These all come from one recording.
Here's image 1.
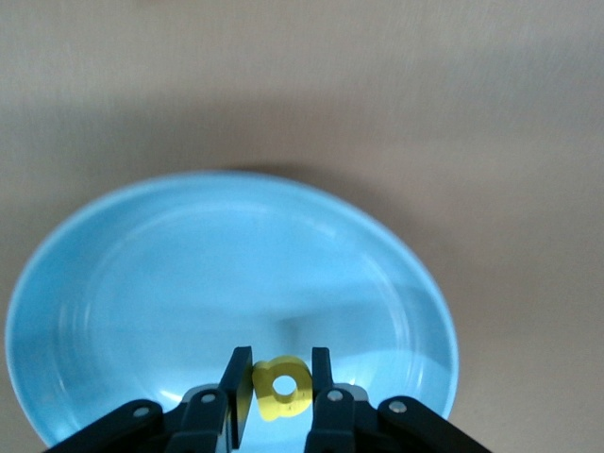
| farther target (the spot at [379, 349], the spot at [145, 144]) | The spot at [379, 349]. |
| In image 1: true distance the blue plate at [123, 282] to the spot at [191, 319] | 3.5 cm. |
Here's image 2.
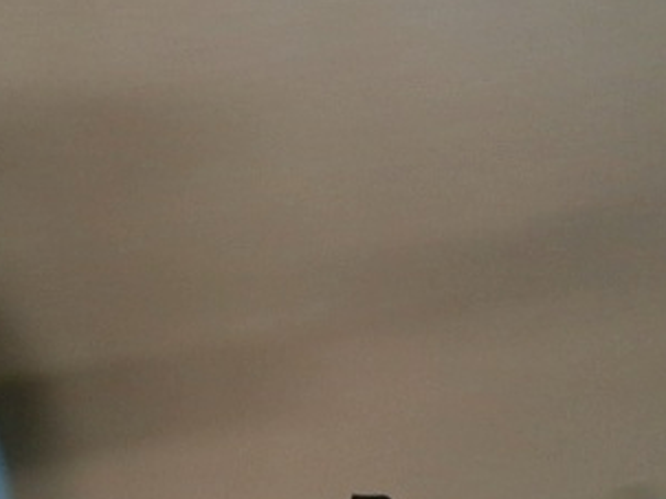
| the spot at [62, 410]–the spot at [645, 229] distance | 21.0 cm. |
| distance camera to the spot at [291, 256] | 28.7 cm. |
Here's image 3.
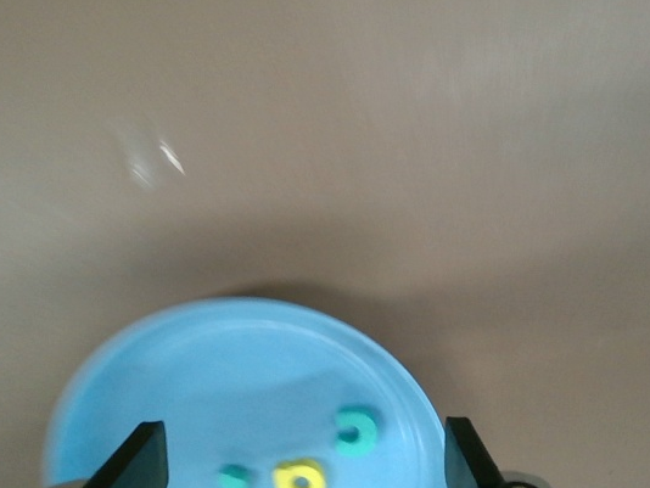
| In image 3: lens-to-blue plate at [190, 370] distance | 23.9 cm. |
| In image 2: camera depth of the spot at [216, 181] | 27.5 cm. |
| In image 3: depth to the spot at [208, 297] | 23.7 cm. |
